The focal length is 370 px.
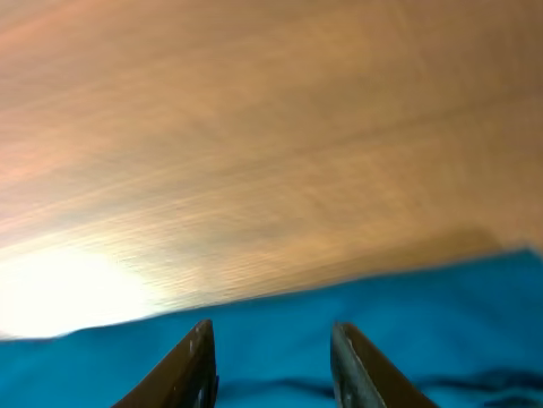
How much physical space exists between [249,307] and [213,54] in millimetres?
185

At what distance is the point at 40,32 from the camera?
0.337 metres

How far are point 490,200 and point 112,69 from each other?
289 mm

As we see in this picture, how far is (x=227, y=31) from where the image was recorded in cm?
27.8

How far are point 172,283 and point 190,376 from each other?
0.563 feet

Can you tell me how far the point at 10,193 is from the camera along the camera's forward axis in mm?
292

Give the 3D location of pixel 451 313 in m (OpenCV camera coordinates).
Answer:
(0.093, 0.056, 0.184)

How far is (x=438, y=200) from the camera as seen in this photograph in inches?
7.95

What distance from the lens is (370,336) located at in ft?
0.631

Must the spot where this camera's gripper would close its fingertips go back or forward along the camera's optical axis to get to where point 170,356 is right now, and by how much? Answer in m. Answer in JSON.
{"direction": "back", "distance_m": 0.022}

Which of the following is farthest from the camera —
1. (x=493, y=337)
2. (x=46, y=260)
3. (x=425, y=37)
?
(x=46, y=260)

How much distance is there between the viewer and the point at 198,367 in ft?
0.243

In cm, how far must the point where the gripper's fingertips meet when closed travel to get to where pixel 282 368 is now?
11.9

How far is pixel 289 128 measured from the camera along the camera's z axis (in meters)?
0.240

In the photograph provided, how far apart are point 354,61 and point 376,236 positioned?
11.8 cm

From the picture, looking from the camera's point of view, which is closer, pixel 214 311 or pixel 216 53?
pixel 214 311

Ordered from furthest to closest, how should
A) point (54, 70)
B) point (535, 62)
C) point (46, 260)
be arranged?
point (54, 70)
point (46, 260)
point (535, 62)

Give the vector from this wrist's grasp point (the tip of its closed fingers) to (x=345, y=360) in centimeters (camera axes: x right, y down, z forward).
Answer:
(1.4, 0.0, -1.6)

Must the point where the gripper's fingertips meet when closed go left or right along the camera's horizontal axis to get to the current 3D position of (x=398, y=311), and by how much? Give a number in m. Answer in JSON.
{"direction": "right", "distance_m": 0.065}

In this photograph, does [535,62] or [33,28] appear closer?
[535,62]

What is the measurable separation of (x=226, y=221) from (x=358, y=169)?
0.088 meters

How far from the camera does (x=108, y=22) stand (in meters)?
0.317

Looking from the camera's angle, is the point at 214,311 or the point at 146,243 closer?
the point at 214,311

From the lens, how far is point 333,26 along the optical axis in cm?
25.3

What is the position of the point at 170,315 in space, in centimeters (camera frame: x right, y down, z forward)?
(-6.2, 6.9, 22.7)

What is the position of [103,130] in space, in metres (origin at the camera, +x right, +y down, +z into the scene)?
(-0.128, -0.056, 0.283)
